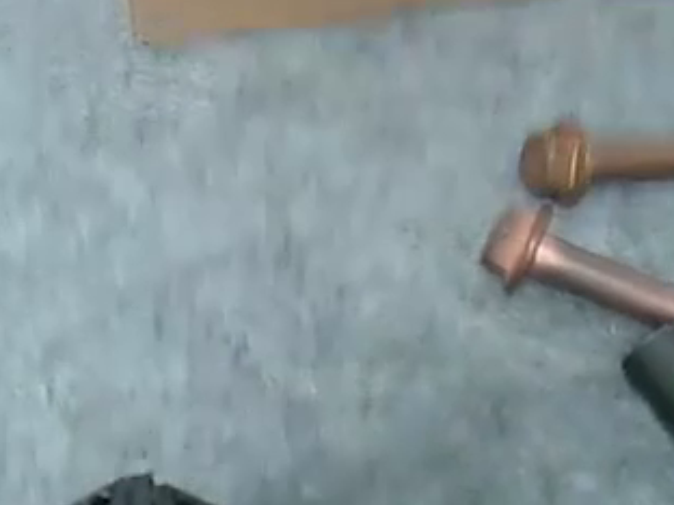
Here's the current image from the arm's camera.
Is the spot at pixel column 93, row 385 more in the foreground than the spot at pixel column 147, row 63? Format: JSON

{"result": true}

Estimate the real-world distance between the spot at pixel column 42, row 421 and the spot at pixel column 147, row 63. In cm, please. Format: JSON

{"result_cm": 11.0}

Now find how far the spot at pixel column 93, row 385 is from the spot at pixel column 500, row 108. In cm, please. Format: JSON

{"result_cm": 13.0}

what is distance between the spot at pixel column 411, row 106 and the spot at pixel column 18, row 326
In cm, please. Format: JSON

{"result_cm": 11.7}

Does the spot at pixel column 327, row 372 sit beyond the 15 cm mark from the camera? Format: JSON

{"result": true}

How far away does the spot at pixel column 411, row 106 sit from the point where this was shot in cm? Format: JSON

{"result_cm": 26.2}

